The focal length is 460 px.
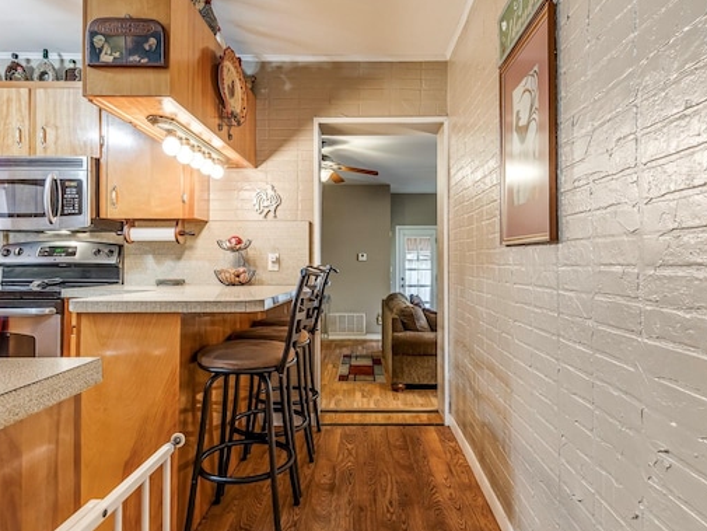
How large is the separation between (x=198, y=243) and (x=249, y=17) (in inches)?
60.4

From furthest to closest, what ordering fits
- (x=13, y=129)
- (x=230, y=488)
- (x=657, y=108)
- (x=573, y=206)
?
(x=13, y=129) > (x=230, y=488) > (x=573, y=206) > (x=657, y=108)

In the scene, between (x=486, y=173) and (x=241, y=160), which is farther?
(x=241, y=160)

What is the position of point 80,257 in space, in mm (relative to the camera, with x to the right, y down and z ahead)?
(-1918, -61, 3305)

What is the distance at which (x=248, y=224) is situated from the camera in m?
3.37

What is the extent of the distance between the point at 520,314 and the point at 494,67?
1.13m

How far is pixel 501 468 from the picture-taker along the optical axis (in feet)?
6.44

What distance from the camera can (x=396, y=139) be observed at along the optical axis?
14.9 feet

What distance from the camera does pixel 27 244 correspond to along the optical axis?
3.32 metres

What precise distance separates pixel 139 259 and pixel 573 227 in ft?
9.83

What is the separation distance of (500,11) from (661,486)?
1858 millimetres

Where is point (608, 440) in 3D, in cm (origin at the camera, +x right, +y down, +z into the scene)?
(60, 41, 107)

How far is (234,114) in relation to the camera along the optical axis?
264 cm

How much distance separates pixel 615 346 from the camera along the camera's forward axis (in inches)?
41.0

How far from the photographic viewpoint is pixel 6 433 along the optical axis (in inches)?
27.4

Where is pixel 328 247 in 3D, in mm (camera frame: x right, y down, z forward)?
(-384, -286, 7162)

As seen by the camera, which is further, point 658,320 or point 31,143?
point 31,143

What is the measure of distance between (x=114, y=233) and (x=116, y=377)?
74.9 inches

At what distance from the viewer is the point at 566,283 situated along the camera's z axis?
1306mm

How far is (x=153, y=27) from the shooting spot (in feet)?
6.26

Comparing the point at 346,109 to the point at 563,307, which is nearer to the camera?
the point at 563,307

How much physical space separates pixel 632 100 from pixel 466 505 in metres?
1.88

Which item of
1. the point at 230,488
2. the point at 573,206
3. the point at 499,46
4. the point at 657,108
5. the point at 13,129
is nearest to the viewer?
the point at 657,108
